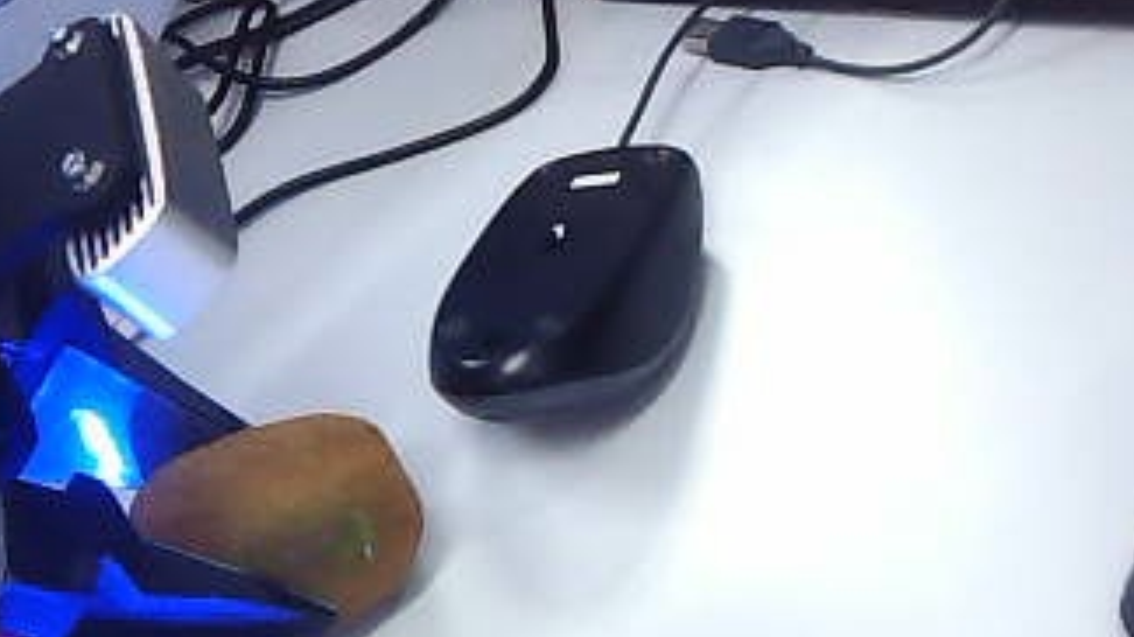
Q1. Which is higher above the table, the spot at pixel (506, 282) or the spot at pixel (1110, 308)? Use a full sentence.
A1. The one that's higher is the spot at pixel (506, 282).

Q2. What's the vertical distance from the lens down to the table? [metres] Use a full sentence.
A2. The camera is 0.302 m above the table.

